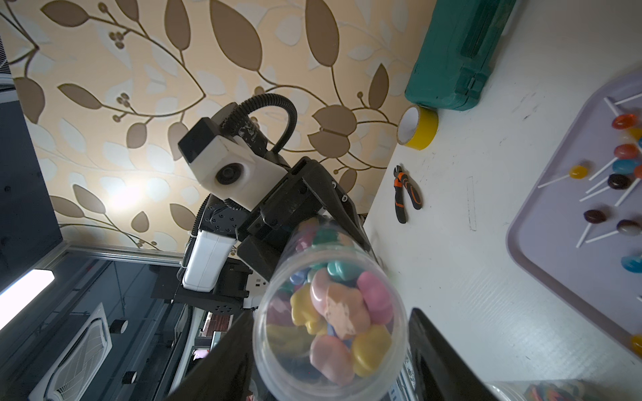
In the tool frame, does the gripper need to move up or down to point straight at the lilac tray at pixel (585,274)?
down
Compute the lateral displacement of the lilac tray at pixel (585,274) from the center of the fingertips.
26.6 centimetres to the right
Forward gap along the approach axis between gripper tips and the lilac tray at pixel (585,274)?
11.3 centimetres
